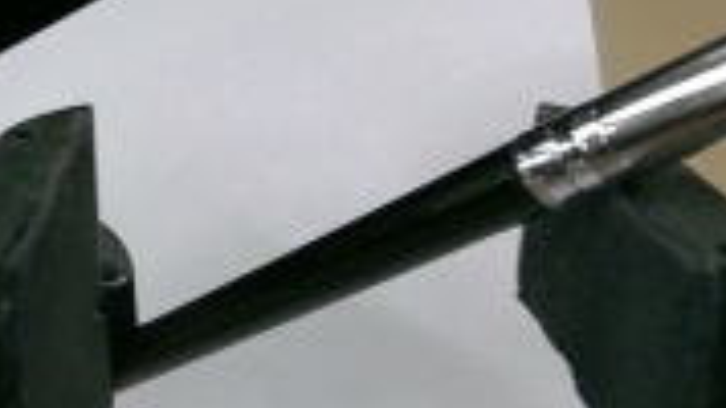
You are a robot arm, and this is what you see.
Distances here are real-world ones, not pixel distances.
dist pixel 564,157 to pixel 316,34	0.335 meters
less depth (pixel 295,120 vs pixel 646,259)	pixel 646,259
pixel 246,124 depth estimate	0.355 meters
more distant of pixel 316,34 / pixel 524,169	pixel 316,34
